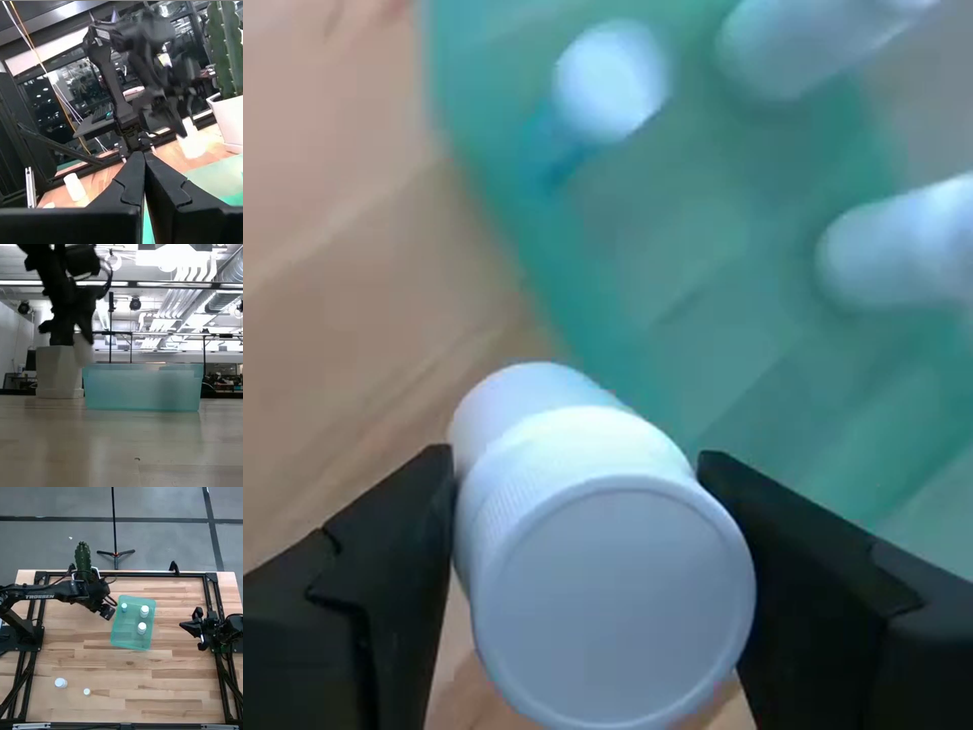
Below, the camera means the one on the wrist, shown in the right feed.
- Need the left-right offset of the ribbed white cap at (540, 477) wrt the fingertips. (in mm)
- It comes to 8 mm left.
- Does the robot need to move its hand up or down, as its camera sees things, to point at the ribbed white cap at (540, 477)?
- Go up to aim at the ribbed white cap at (540, 477).
